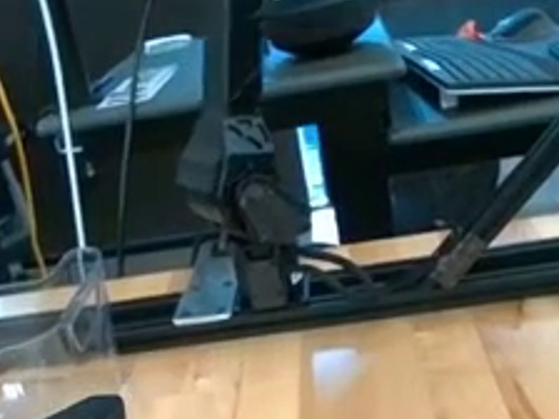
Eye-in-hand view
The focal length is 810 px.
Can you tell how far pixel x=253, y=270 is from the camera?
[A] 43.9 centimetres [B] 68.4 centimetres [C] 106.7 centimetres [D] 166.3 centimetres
B

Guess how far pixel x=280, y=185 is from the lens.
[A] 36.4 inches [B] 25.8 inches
B

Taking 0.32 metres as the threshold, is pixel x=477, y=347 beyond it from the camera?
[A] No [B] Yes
B

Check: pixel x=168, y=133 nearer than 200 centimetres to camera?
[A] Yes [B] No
A

